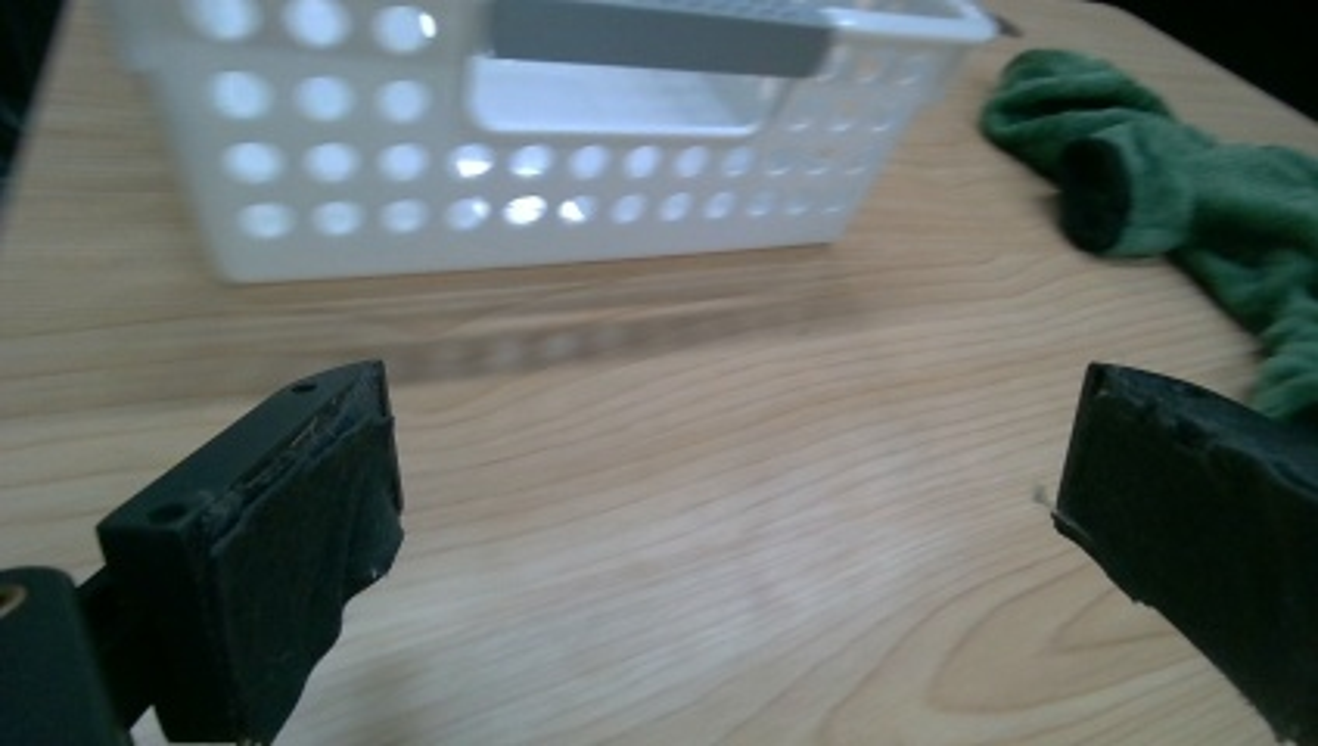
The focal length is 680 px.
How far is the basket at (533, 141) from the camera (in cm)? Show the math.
Real size: about 18.5 cm
Opposite edges: (172, 141), (893, 141)
Apparent size = 893 - 172 = 721 px
Depth = focal length * real size / apparent size = 680 * 18.5 / 721 = 17.4 cm
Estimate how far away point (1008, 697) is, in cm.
14.3
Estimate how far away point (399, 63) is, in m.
0.133
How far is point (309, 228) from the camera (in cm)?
15.7
